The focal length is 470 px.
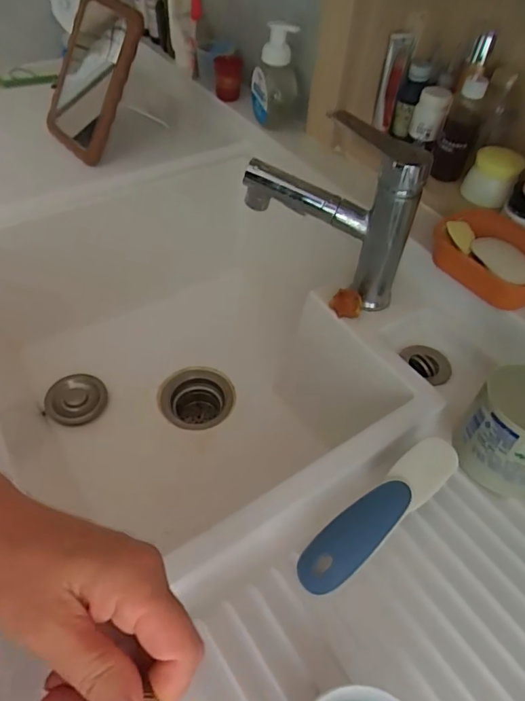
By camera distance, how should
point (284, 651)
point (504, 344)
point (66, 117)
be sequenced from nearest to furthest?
point (284, 651)
point (504, 344)
point (66, 117)

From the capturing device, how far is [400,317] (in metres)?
0.564

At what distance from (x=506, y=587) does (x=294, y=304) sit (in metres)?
0.486

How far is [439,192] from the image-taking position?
62.5 centimetres

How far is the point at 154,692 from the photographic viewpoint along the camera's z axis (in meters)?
0.197

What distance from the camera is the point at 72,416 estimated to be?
66.5 cm

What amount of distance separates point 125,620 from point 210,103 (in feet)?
2.733

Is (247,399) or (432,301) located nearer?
(432,301)

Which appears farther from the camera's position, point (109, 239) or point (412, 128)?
point (109, 239)

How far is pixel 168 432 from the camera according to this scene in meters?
0.676

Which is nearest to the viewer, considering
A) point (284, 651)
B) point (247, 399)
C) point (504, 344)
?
point (284, 651)

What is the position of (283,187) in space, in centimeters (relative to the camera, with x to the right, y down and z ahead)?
(2.2, -17.1, 49.4)

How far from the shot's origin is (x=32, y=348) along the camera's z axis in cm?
76.8

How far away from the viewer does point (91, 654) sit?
0.631 ft

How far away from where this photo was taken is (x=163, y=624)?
19.9cm

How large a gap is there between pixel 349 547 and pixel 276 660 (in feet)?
0.309

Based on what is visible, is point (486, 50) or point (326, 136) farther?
point (326, 136)

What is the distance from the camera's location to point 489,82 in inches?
22.22

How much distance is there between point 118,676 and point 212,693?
6.41 inches

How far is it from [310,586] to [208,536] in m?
0.087

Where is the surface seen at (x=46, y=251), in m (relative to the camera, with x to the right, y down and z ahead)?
(-0.316, -0.145, 0.692)

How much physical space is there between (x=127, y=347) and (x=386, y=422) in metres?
0.508

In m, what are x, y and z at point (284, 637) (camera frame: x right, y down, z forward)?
(0.016, 0.212, 0.349)
